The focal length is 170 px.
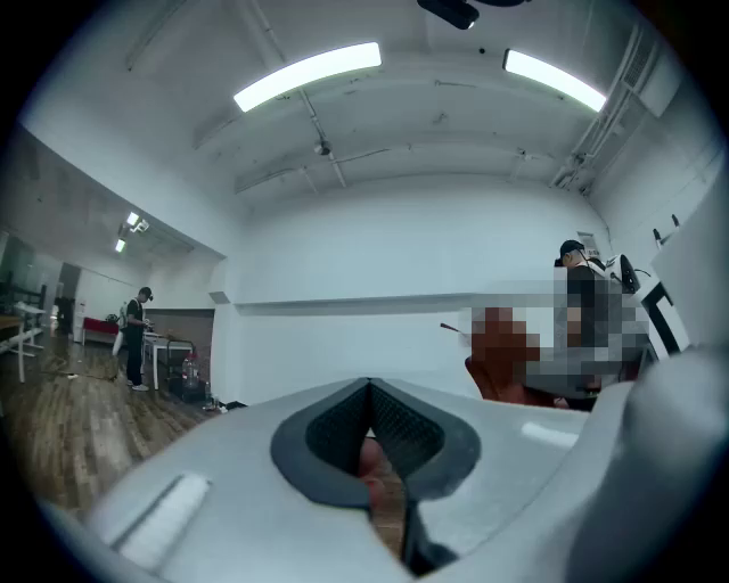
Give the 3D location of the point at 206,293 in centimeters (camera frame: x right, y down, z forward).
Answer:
(-260.3, 2.7, 219.9)

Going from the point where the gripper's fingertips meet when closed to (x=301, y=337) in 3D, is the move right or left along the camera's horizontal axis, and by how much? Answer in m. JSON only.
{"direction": "left", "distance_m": 0.730}

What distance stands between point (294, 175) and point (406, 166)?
138.8cm

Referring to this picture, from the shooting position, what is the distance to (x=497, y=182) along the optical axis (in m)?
1.62

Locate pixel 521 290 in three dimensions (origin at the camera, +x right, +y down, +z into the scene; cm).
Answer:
(146.6, -0.6, 130.8)

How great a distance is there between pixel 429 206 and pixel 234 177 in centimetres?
272.0

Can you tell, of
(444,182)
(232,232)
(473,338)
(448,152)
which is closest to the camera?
(473,338)

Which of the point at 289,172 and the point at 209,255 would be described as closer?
the point at 289,172

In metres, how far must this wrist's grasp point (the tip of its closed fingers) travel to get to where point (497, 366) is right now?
0.15

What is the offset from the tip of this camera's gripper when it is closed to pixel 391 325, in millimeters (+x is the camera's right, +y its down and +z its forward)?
(229, 271, 1513)

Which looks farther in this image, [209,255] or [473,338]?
[209,255]

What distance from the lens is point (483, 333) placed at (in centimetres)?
18.0

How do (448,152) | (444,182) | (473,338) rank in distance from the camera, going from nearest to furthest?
1. (473,338)
2. (448,152)
3. (444,182)

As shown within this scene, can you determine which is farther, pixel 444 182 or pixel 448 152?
pixel 444 182

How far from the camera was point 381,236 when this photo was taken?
1.73 metres

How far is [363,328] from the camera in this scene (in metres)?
1.67

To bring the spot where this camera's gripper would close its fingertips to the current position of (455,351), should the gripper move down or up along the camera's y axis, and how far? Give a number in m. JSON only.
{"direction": "down", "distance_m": 0.497}

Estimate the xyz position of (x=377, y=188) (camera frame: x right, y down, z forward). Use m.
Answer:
(0.132, -1.255, 1.899)

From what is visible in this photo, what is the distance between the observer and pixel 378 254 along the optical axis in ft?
5.51

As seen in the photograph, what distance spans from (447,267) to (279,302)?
178.6cm

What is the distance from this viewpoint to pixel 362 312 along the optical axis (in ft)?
5.63

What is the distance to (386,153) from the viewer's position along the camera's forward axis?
1.59 meters

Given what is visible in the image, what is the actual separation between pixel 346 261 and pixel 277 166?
1617 mm

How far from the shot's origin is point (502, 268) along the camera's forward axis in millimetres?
1392

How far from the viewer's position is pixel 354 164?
1738mm

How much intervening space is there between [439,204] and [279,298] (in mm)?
2059

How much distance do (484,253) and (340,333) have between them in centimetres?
165.0
